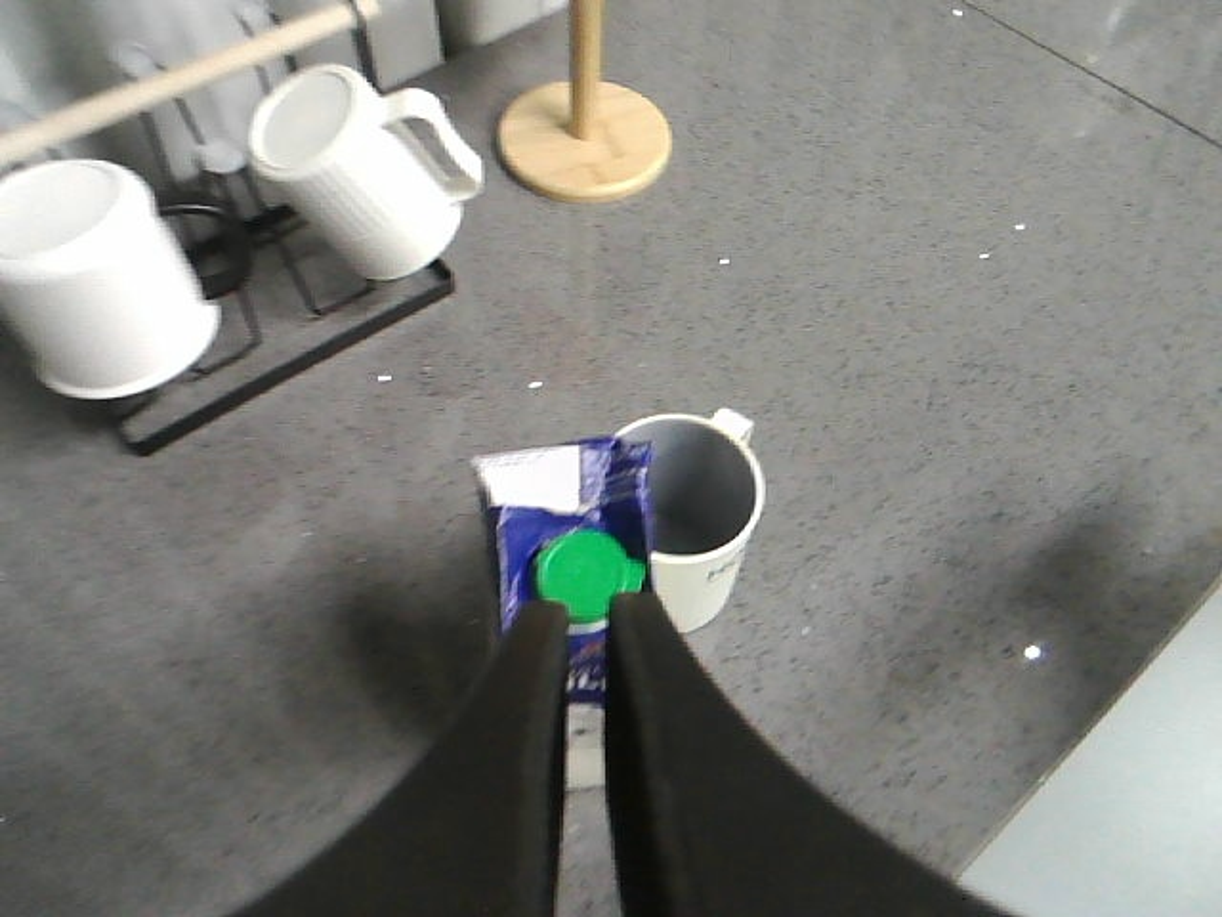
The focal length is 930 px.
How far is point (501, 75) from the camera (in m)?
0.774
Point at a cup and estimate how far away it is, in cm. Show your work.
Pixel: (701, 478)
Endpoints: (682, 415), (725, 601)
Size in pixels = √((725 - 682)² + (601 - 415)²) = 191 px
True size ≈ 9.9 cm
Distance from the camera = focal length × true size / size in pixels = 930 × 9.9 / 191 = 48.2 cm
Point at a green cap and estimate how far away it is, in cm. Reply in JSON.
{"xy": [583, 568], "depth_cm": 31.4}
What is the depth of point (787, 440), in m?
0.565
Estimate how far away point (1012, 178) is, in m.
0.680
